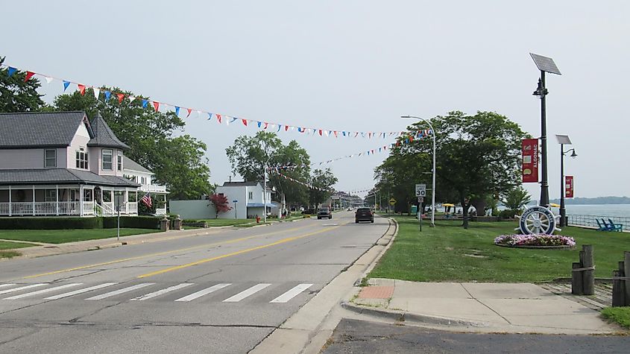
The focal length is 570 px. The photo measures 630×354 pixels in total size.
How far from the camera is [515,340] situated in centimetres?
746

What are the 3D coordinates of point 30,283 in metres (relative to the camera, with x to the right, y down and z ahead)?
(-7.07, 2.65, 14.14)

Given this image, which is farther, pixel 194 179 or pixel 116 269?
pixel 194 179

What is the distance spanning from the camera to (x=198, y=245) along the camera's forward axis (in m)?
27.7

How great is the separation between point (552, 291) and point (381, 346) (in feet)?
18.3

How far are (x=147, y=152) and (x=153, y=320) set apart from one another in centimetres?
7028

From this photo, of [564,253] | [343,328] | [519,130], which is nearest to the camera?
[343,328]

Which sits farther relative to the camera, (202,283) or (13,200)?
(13,200)

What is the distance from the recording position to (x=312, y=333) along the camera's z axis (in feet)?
26.7

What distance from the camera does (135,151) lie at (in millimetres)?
76375

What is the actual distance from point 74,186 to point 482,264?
34.8 metres

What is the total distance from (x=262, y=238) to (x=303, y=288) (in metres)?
20.0

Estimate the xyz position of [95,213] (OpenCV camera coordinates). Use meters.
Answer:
(-17.32, 2.88, 44.88)

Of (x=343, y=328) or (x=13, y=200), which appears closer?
(x=343, y=328)

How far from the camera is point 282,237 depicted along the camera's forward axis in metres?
33.2

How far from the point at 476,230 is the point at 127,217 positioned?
26092mm

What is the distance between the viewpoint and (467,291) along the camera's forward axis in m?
11.3

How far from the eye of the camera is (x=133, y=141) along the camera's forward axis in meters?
74.9

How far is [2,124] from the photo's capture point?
46.8 metres

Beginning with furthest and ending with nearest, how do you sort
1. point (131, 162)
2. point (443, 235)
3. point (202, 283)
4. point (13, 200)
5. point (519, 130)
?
point (131, 162)
point (519, 130)
point (13, 200)
point (443, 235)
point (202, 283)

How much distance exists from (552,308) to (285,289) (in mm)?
5427

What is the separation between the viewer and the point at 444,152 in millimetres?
54375

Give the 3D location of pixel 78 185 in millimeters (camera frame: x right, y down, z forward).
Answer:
(-17710, 670, 42688)
